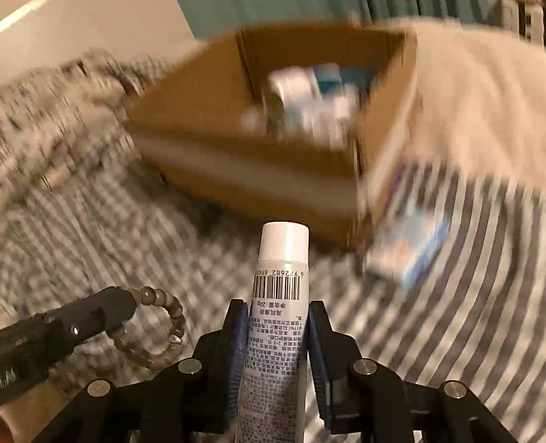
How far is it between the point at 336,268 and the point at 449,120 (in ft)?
0.800

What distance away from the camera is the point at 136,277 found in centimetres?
32.7

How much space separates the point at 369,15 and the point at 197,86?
7.594ft

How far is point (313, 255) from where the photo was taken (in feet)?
0.969

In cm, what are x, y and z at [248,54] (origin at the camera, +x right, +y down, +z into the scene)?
(-3.8, -25.7, 41.3)

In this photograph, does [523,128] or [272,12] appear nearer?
[523,128]

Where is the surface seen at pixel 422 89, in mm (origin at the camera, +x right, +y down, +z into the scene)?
(210, -189, 361)

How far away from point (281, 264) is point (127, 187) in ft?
1.159

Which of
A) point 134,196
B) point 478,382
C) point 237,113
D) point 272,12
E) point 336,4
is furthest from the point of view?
point 336,4

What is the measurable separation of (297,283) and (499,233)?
20.7 cm

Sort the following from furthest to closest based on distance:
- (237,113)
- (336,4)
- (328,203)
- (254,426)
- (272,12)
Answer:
(336,4) > (272,12) > (237,113) > (328,203) > (254,426)

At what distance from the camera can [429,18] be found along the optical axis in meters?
1.653

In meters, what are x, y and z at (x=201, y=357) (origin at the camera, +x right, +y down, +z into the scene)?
(-0.022, 0.041, 0.084)

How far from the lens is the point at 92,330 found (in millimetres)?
126

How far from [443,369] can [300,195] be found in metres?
0.170

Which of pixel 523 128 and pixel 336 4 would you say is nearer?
pixel 523 128

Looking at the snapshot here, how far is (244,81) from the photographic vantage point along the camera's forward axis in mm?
451

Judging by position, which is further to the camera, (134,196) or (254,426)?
(134,196)

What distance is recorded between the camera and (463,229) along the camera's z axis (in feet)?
0.757

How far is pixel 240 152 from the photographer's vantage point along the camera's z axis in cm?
23.0

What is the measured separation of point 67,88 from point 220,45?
0.359 metres

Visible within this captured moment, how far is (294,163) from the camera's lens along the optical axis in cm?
21.0

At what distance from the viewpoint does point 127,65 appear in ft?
2.175
